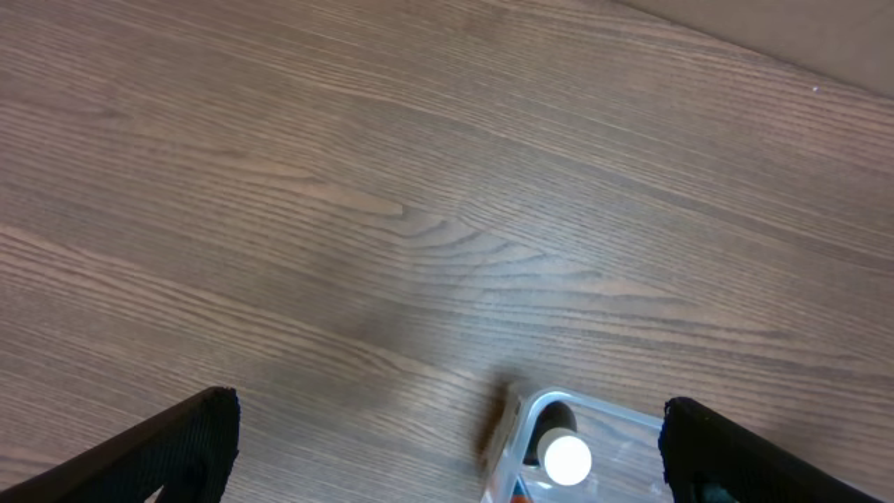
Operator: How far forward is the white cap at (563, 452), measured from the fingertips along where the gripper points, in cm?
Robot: 12.6 centimeters.
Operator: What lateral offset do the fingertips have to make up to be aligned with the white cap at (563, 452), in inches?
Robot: 2.8 inches to the right.
